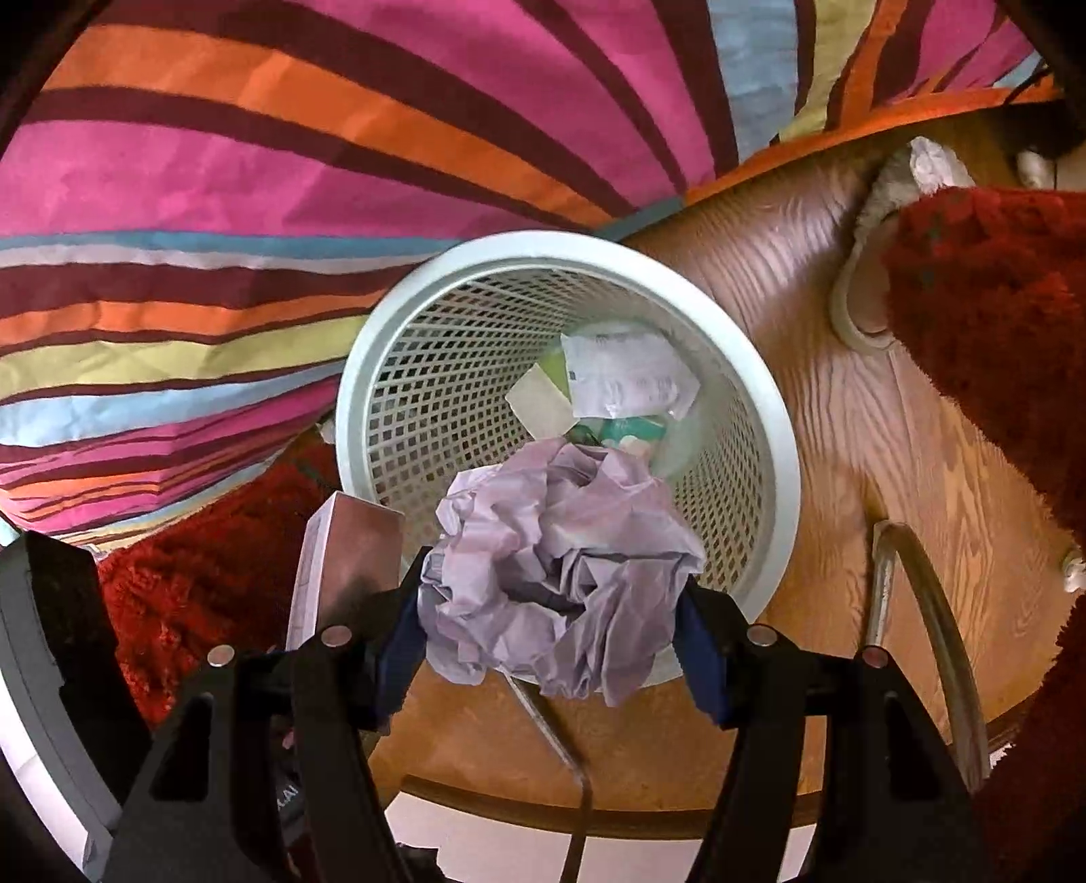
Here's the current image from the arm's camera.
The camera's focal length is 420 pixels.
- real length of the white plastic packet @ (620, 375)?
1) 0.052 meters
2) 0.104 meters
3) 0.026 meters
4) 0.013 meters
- 2
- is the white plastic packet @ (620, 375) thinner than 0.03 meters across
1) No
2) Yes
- 1
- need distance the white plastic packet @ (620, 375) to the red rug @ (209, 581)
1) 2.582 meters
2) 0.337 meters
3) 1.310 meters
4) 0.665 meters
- 2
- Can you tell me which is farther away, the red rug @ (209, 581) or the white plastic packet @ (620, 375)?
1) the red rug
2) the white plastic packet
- 2
